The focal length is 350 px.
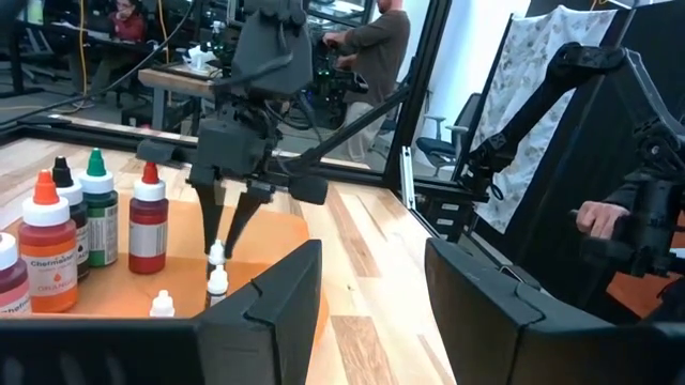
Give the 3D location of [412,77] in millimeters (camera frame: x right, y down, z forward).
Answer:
(147, -257, 748)

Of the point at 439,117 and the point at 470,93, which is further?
the point at 439,117

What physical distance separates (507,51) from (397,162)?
2615mm

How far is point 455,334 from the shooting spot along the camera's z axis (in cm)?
8.3

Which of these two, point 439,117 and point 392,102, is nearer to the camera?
point 392,102

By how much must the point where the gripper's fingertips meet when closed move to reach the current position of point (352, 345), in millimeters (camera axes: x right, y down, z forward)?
(-2, 126, 225)

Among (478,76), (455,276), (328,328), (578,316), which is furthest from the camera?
(478,76)

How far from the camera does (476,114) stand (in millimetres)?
3139

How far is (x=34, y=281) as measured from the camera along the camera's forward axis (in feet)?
0.862

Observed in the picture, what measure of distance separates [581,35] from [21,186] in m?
2.857

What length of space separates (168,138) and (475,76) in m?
3.376

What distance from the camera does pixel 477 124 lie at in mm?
3104

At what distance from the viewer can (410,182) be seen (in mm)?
767

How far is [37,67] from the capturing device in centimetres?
342.0

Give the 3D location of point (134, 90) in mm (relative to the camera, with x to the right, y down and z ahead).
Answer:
(-2107, -1060, 3441)

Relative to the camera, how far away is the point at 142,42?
3288 mm

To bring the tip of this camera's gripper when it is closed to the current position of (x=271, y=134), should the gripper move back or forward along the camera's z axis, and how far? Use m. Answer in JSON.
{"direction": "forward", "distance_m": 0.213}

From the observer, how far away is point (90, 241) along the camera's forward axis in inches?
13.05

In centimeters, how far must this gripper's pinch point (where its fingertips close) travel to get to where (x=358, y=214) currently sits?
54.0

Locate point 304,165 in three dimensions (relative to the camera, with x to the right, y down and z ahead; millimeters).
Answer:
(-89, -69, 771)

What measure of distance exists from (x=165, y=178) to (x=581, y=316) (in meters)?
0.646

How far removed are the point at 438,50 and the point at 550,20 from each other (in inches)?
92.93

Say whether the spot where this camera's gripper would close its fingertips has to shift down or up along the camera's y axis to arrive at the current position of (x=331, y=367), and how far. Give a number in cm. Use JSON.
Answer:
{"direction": "down", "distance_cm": 13.2}

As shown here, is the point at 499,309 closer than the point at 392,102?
Yes

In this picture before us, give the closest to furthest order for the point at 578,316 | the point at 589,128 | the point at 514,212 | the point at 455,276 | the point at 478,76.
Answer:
the point at 578,316, the point at 455,276, the point at 589,128, the point at 514,212, the point at 478,76

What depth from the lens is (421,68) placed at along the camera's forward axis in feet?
2.412
